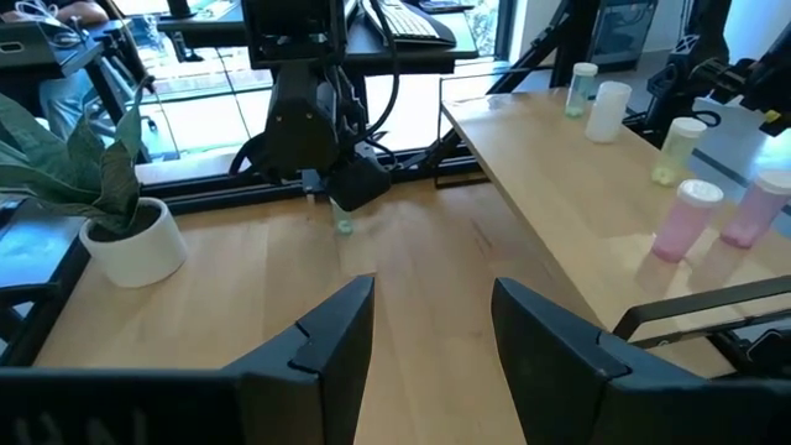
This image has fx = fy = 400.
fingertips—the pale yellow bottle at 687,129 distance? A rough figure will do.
Around 36 centimeters, I'd say.

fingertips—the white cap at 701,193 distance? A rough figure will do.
Around 27 centimeters, I'd say.

